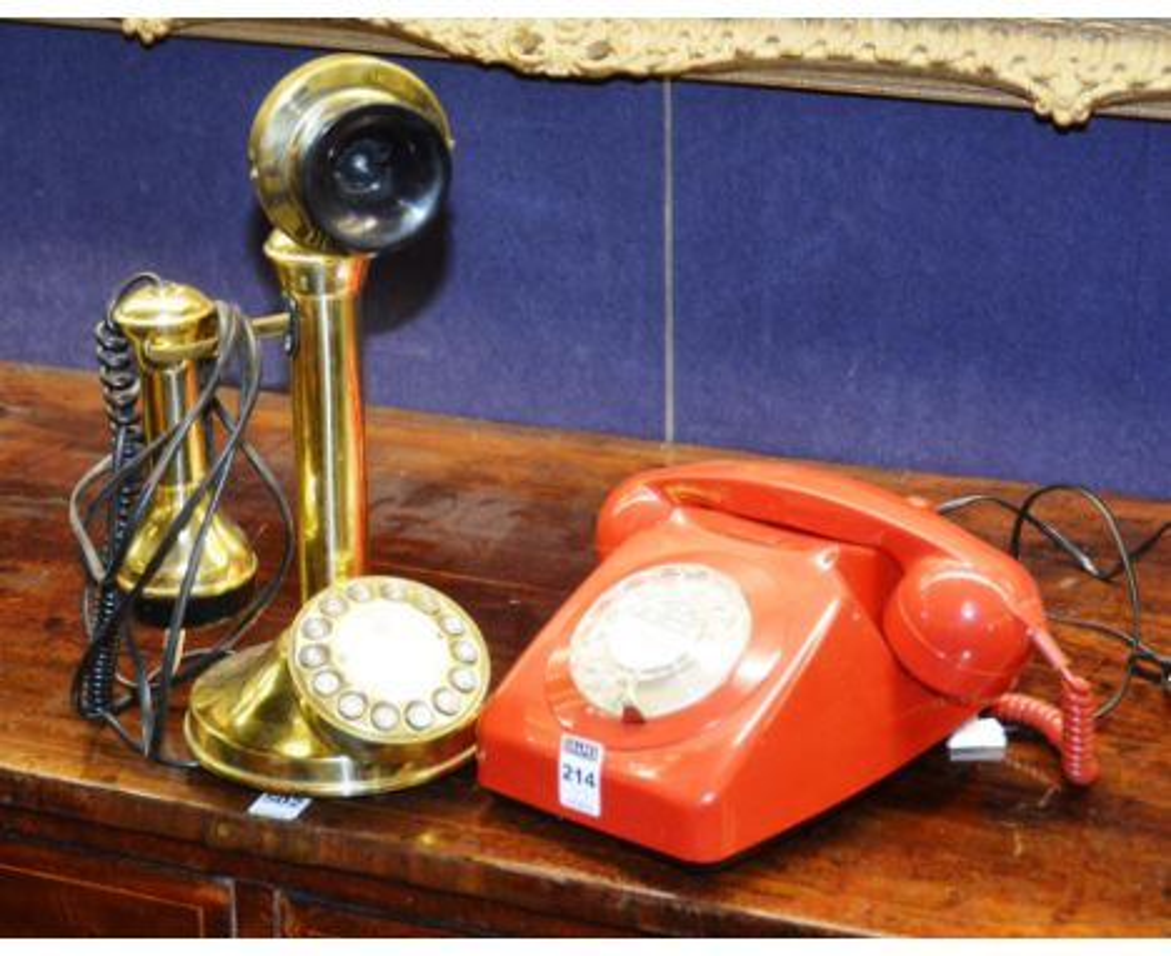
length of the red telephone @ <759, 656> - 0.24 metres
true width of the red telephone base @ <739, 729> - 0.18 metres
